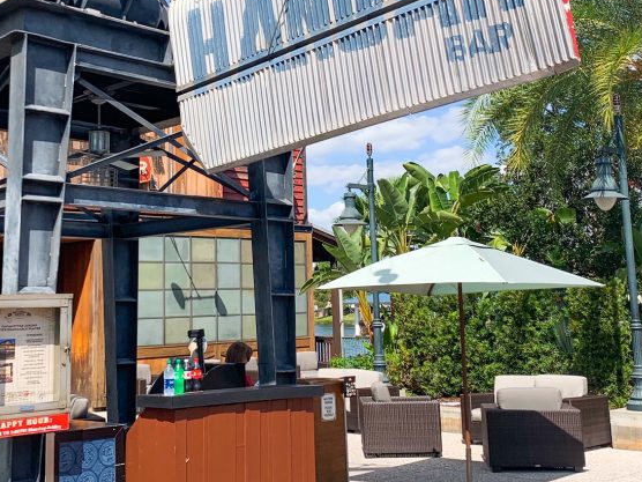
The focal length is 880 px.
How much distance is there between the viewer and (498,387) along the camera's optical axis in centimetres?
1354

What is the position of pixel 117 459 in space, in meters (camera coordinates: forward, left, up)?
(7.32, 1.68, -1.78)

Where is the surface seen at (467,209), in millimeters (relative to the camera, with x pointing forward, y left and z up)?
(24469, -4054, 883)

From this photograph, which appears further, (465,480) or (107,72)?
(465,480)

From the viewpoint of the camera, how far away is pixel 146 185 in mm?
20073

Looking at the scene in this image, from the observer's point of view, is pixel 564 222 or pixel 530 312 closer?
pixel 530 312

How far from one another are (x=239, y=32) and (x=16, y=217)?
2.50m

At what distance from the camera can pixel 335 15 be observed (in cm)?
682

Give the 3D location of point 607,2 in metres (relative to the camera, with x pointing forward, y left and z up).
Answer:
(15.29, -5.06, 4.20)

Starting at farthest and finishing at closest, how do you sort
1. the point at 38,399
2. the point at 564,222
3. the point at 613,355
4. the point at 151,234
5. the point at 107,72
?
the point at 564,222 > the point at 613,355 > the point at 151,234 > the point at 107,72 > the point at 38,399

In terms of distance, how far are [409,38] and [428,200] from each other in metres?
18.9

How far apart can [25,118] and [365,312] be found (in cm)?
1937

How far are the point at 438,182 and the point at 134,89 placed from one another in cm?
1661

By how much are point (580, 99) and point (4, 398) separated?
13.6 m

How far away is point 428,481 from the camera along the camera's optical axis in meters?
11.0

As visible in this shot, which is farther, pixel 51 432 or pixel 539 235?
pixel 539 235

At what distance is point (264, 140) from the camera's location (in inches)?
292

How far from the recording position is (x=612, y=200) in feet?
48.2

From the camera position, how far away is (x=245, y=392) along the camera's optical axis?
724 cm

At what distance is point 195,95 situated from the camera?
8.08 m

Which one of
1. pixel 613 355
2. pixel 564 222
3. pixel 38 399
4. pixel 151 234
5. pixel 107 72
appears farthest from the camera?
pixel 564 222

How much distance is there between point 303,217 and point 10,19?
660 inches

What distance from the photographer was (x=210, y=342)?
21.2m
